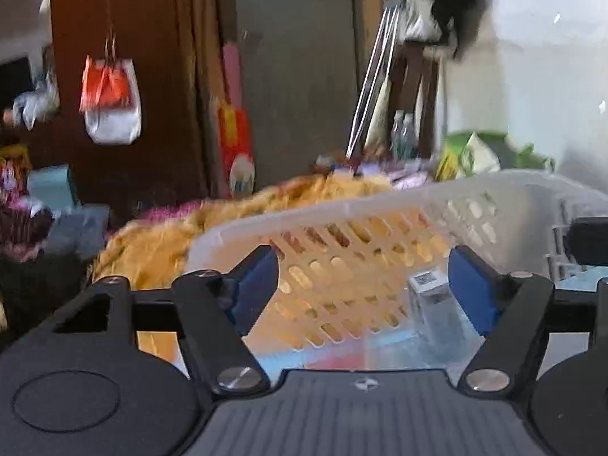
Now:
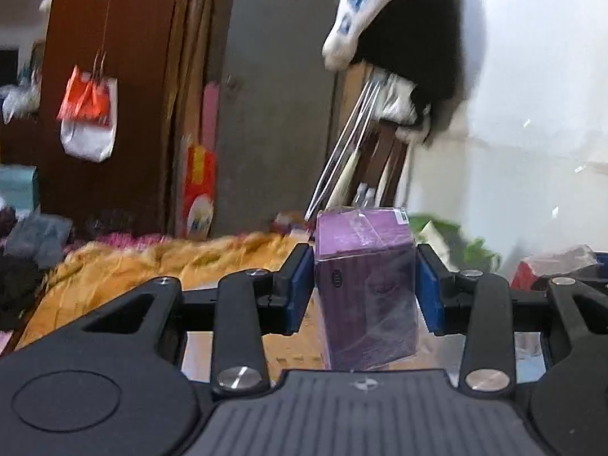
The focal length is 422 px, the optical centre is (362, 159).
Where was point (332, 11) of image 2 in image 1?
out of view
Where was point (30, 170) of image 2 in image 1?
[63, 169]
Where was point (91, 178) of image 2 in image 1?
[125, 161]
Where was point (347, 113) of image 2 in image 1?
[371, 43]
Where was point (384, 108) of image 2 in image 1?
[407, 29]
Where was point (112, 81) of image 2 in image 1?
[127, 61]
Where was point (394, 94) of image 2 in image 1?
[414, 13]
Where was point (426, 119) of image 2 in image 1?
[451, 33]
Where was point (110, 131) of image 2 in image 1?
[135, 110]
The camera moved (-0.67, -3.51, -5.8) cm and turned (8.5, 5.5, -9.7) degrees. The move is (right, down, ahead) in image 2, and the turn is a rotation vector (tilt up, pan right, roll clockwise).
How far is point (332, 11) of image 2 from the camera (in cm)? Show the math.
Match in image 1: out of view, so can't triangulate
Estimated depth ≈ 271.3 cm
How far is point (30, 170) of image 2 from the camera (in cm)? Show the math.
Match in image 1: (63, 169)
Lens distortion: too large to triangulate
Estimated depth ≈ 182.5 cm
